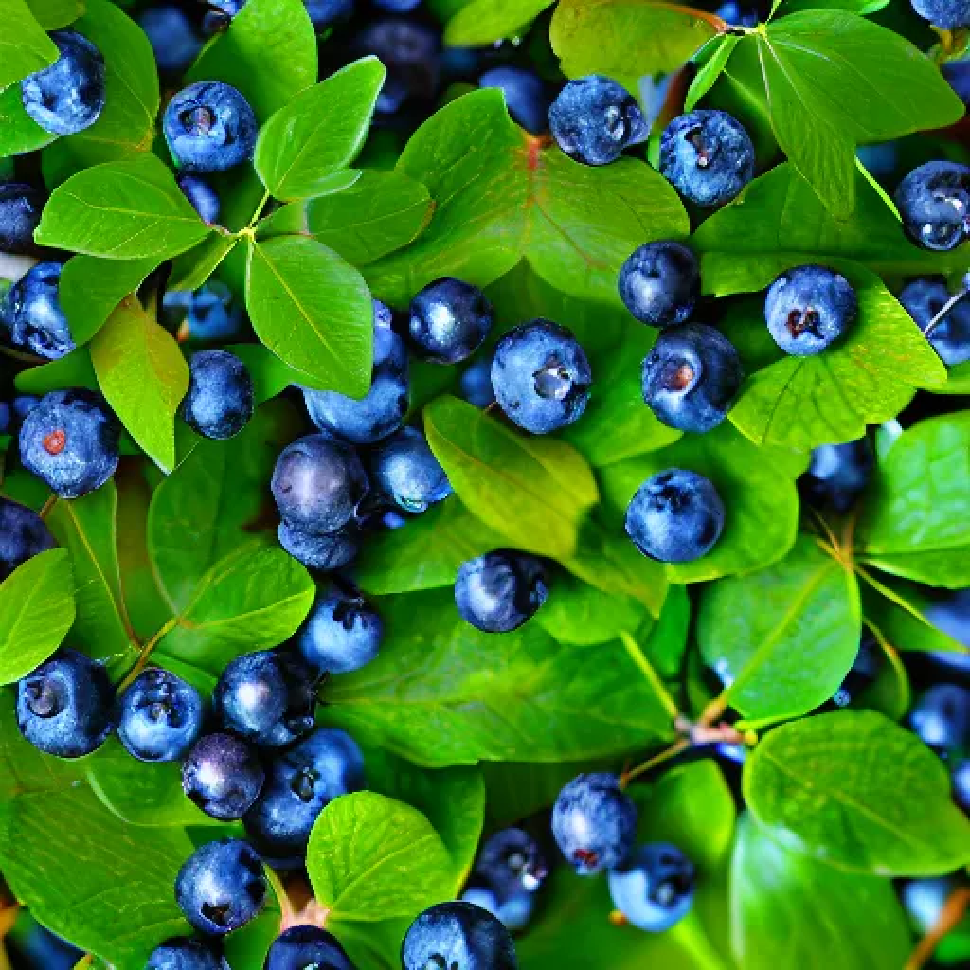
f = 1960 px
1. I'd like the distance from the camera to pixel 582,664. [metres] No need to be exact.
approximately 0.25 metres
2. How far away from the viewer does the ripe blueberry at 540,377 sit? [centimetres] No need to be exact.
approximately 24 centimetres
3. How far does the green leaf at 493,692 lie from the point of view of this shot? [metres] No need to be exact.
approximately 0.25 metres
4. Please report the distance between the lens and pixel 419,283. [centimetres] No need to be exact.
approximately 25 centimetres
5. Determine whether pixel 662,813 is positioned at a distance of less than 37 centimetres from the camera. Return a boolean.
true
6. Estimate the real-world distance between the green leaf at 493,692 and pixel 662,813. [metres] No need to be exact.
approximately 0.03 metres
